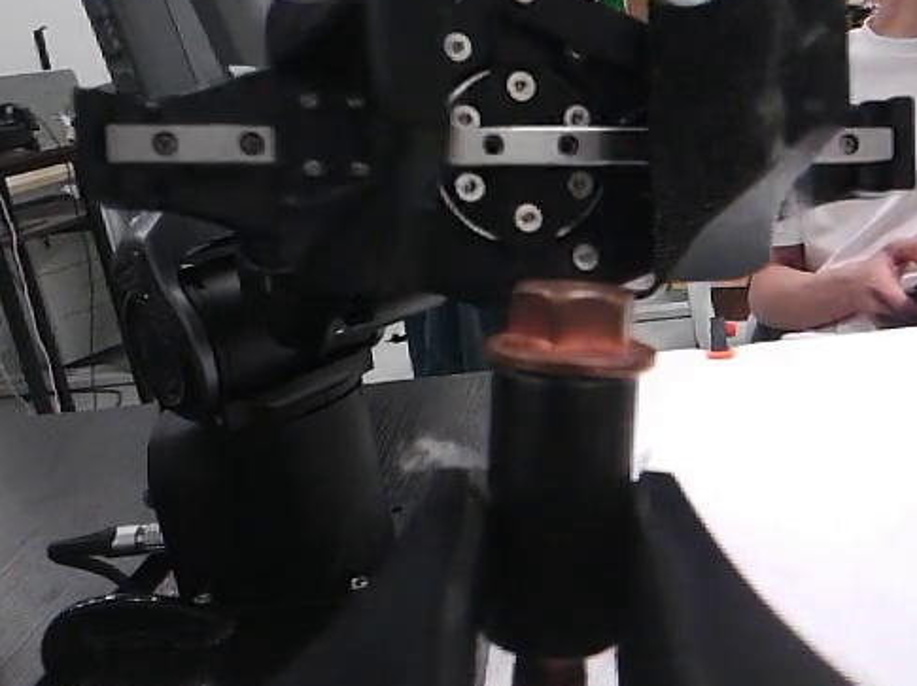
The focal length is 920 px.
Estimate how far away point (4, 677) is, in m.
0.391
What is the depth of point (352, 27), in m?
0.165
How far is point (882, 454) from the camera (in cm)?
48.6
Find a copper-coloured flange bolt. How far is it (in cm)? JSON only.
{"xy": [570, 327], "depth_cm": 10.7}
